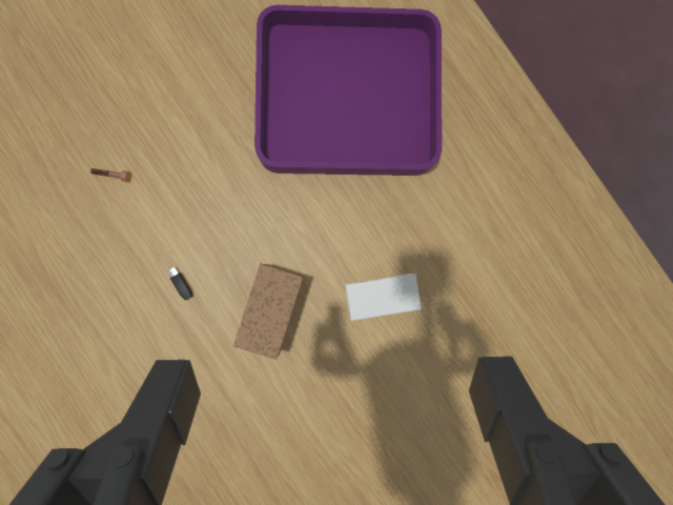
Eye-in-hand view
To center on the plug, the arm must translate left.
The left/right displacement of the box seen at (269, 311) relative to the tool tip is 2.2 inches to the left.
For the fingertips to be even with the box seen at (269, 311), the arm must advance 7.1 inches.
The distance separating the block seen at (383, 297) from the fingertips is 10.4 inches.
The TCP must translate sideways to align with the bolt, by 8.1 inches to the left.
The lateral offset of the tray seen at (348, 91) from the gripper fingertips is 0.6 inches to the right.
